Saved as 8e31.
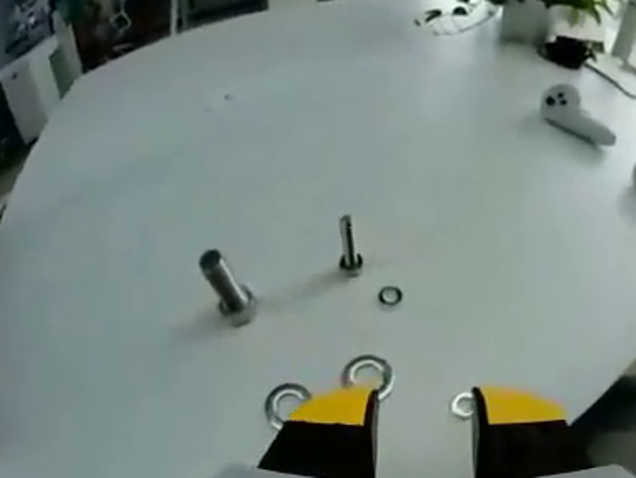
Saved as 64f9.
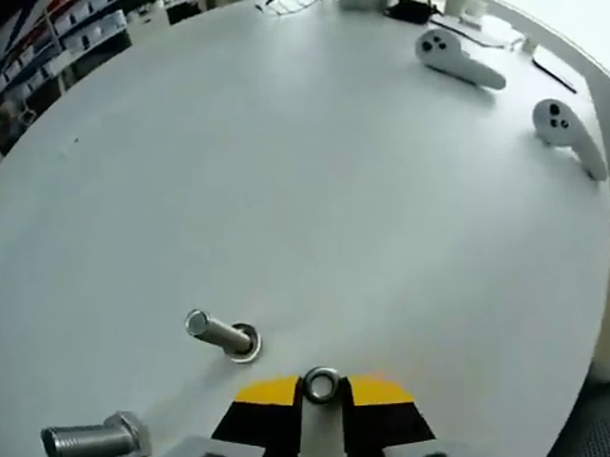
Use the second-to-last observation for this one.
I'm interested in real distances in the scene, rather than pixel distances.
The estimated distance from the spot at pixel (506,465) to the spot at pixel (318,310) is 223 mm.
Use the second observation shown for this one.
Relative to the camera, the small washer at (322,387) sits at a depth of 114 mm.
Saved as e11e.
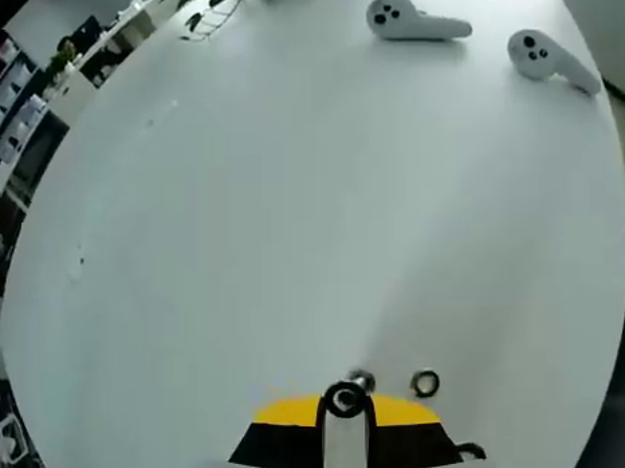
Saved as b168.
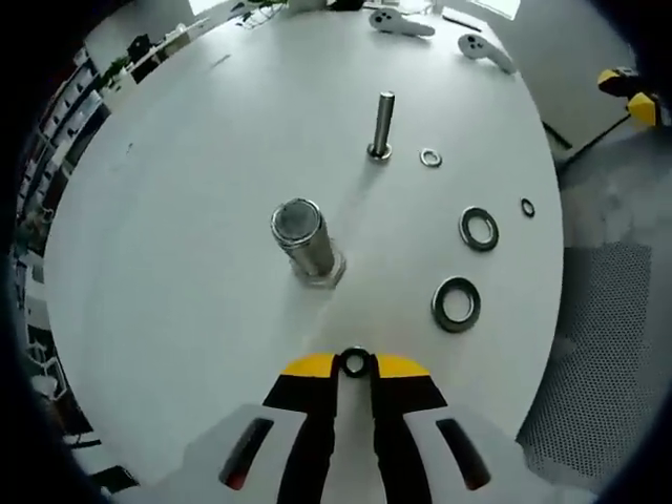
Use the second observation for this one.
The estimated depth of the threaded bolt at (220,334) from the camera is 87 mm.
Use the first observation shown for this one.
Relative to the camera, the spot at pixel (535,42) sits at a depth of 642 mm.
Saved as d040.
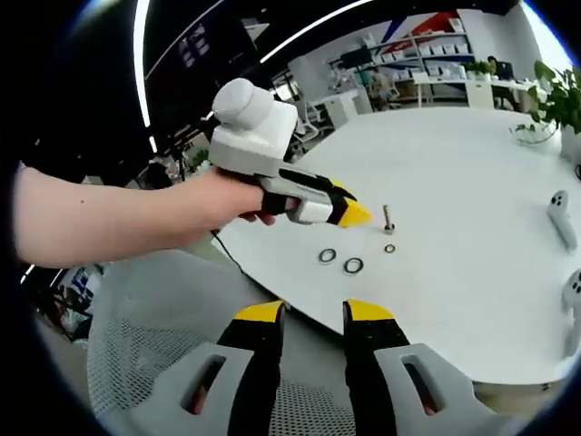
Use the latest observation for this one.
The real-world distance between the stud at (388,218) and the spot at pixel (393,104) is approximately 4528 mm.
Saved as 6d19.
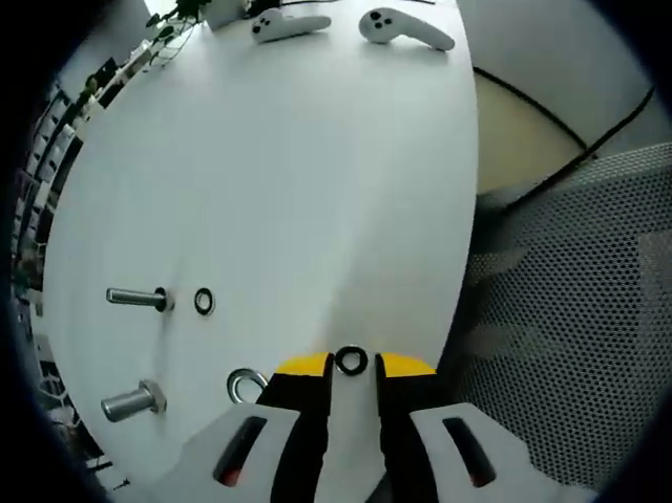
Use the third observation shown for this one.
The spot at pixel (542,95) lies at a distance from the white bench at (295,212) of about 306 mm.
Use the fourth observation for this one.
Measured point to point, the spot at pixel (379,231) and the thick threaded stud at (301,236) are 81 mm apart.
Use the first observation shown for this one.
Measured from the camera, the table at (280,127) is 452 mm away.
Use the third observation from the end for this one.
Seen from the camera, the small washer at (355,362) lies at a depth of 123 mm.
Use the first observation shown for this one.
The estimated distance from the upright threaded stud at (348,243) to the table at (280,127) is 249 mm.
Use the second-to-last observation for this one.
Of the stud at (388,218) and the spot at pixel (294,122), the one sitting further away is the stud at (388,218).
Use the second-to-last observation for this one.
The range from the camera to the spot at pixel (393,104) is 3509 mm.
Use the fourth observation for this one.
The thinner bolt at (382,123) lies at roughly 126 mm from the camera.
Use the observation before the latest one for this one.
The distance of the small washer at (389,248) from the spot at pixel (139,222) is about 341 mm.
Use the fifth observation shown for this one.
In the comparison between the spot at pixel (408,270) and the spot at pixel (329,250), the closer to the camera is the spot at pixel (408,270).
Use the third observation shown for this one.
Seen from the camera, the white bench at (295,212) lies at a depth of 231 mm.
